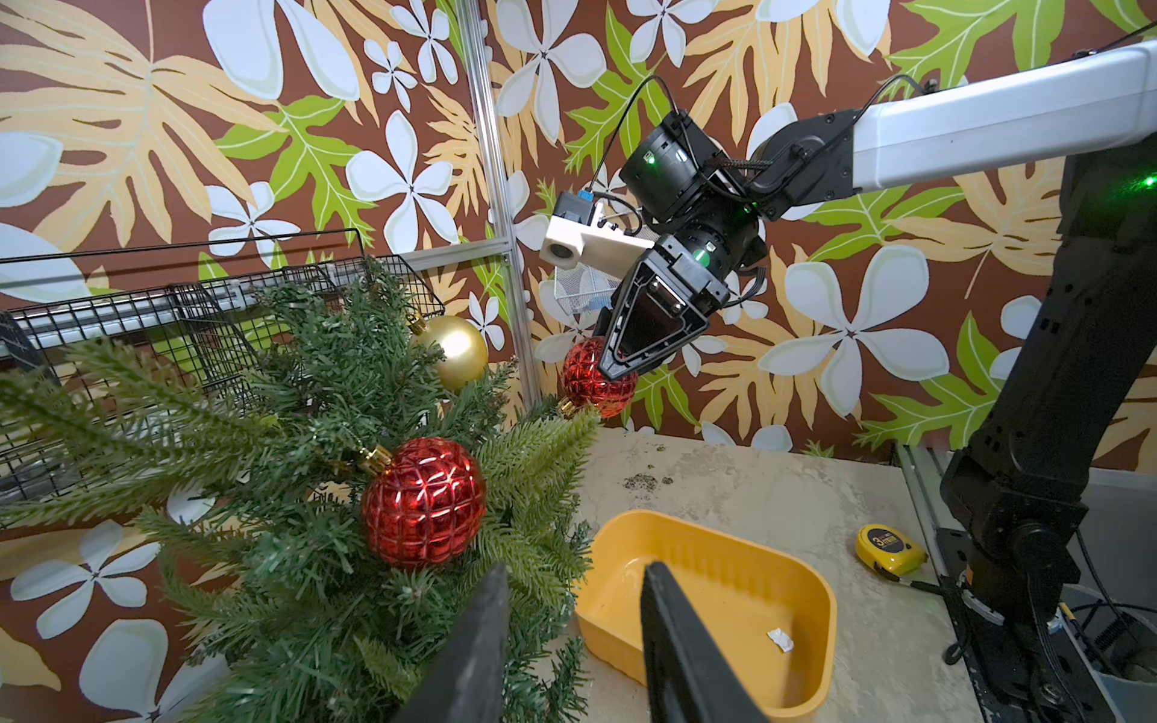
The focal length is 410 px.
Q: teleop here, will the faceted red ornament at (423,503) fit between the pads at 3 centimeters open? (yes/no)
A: no
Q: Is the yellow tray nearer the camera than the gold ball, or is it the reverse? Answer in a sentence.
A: Between the yellow tray and the gold ball, the lens is nearest to the gold ball.
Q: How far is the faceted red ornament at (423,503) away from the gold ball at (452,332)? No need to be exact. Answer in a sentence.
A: The straight-line distance between the faceted red ornament at (423,503) and the gold ball at (452,332) is 13 centimeters.
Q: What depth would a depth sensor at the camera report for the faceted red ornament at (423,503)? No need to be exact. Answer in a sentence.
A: The camera sees the faceted red ornament at (423,503) at a depth of 17 centimeters.
